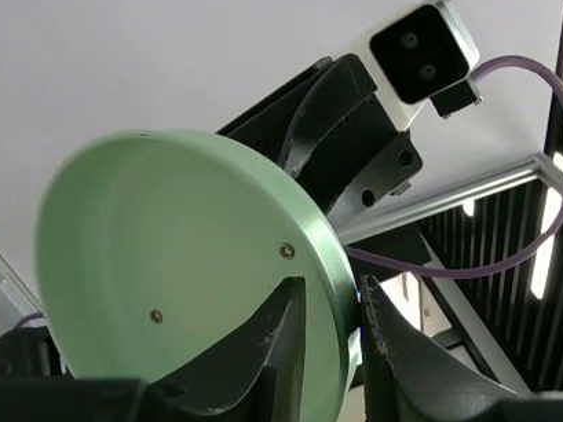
From where the picture was taken, point (x=398, y=363) is about 8.3 centimeters away.
The distance of point (x=398, y=363) from point (x=361, y=183) is about 16.6 centimeters.
From the camera, point (x=252, y=128) is more distant than point (x=541, y=419) by 22.0 centimeters.
Seen from the camera, point (x=361, y=183) lies at a depth of 24.5 centimeters.
